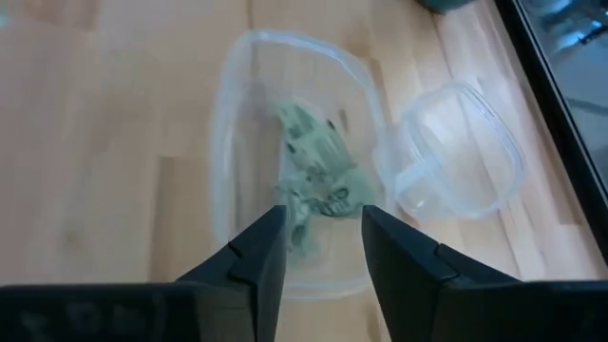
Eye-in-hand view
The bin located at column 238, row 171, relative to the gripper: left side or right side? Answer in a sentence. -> Relative to the gripper, the bin located at column 238, row 171 is on the left.
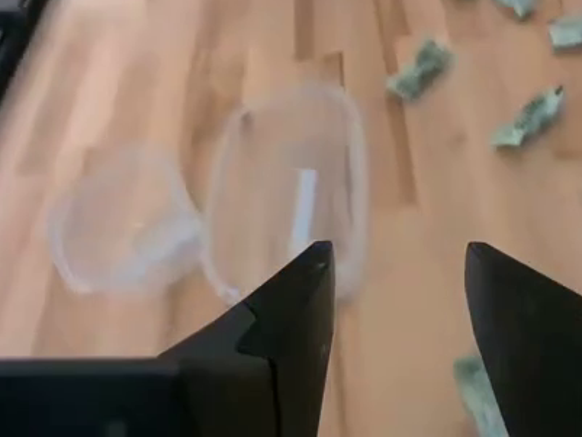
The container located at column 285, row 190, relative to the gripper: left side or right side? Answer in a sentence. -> Relative to the gripper, the container located at column 285, row 190 is on the left.
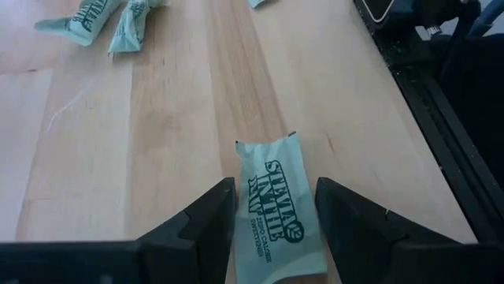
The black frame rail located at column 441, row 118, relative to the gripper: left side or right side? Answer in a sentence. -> Relative to the gripper, the black frame rail located at column 441, row 118 is on the right.
